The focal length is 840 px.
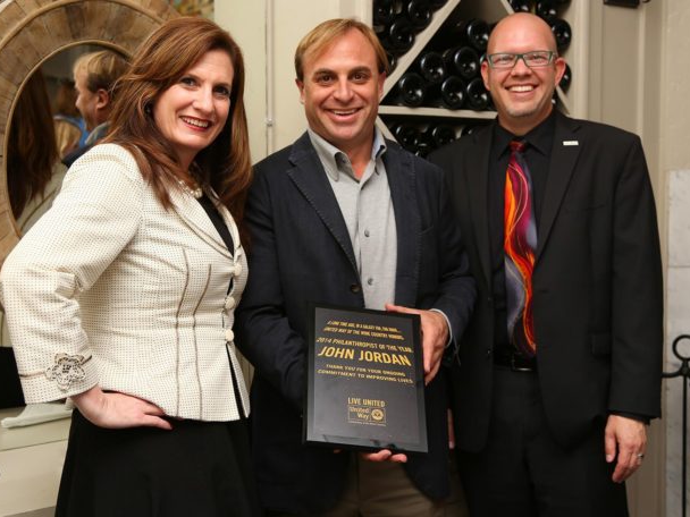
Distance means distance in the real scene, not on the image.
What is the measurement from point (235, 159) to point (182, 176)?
25 centimetres

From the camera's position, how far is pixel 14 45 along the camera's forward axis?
7.29ft

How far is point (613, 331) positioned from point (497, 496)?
0.56m

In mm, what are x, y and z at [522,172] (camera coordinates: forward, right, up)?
(2447, 510, 247)

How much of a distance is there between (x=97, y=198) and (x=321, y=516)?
1081 mm

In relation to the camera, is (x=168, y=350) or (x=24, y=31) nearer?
(x=168, y=350)

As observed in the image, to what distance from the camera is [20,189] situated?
2.32 meters

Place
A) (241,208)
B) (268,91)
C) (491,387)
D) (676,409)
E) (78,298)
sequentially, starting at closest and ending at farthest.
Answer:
(78,298), (241,208), (491,387), (268,91), (676,409)

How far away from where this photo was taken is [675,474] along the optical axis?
3657mm

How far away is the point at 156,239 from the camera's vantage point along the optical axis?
165 centimetres

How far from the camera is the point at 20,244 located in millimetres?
1475

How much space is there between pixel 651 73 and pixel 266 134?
1.75 meters

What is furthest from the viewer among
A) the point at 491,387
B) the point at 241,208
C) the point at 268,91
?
the point at 268,91

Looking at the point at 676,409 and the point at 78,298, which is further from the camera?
the point at 676,409

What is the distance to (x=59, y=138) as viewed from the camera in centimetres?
242

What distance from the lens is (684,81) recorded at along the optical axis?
357cm

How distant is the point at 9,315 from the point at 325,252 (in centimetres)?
84

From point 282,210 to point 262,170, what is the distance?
0.14 m

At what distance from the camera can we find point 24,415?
8.07 ft

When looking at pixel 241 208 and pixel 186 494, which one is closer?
pixel 186 494

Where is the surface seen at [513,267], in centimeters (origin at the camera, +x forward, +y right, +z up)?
(239, 47, -2)

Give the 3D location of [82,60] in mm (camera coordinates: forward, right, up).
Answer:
(2418, -761, 573)

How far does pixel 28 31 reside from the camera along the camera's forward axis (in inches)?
88.6
